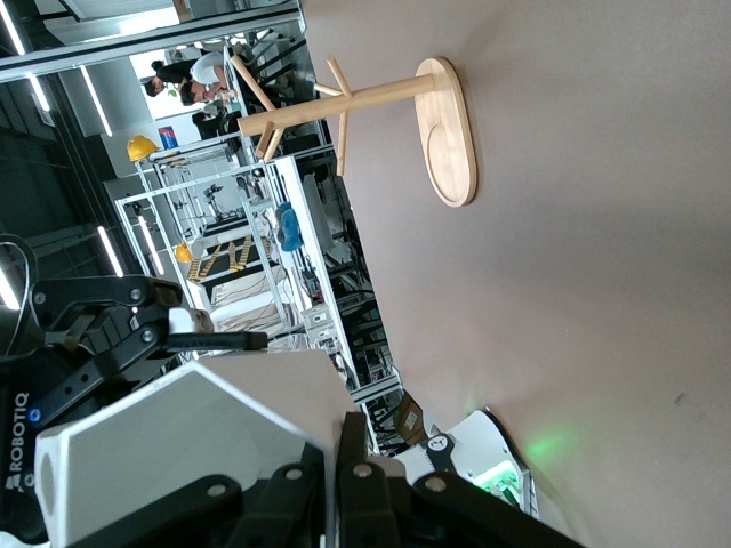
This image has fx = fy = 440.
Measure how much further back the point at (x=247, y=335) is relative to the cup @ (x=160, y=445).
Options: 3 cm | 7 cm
7 cm
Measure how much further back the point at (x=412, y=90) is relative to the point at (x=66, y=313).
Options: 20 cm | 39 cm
39 cm
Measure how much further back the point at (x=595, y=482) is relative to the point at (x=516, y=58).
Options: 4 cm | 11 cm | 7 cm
11 cm
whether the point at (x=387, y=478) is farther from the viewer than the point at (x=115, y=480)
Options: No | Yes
No
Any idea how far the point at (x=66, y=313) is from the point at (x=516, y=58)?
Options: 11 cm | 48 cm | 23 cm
48 cm
